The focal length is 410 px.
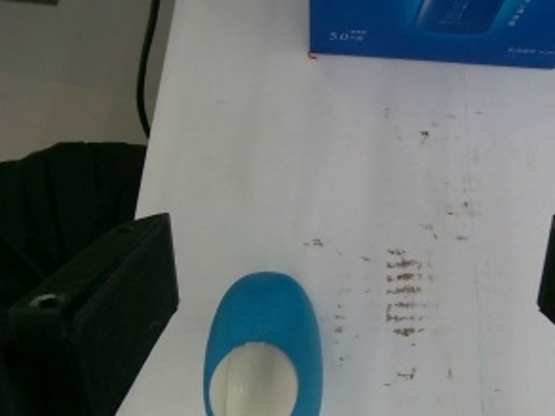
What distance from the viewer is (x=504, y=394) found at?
0.31m

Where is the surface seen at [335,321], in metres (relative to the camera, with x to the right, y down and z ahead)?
(0.048, 0.094, 0.339)

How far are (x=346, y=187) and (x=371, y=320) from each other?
11.7 cm

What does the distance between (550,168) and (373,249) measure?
183 millimetres

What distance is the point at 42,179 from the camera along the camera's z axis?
18.44 inches

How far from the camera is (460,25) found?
34.1cm

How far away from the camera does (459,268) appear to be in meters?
0.34

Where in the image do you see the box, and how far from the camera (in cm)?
(478, 19), 33.2 cm

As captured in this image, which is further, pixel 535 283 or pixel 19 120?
pixel 19 120

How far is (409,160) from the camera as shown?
37.0 centimetres

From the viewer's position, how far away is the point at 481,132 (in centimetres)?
37.1

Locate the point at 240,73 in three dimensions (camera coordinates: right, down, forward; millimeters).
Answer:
(-35, -132, 408)

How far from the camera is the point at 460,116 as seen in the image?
0.38 metres

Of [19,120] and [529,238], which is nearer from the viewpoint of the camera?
[529,238]

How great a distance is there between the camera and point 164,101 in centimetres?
40.8

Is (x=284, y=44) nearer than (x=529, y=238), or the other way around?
(x=529, y=238)

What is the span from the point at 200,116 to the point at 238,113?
36mm

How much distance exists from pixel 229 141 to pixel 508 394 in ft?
1.05
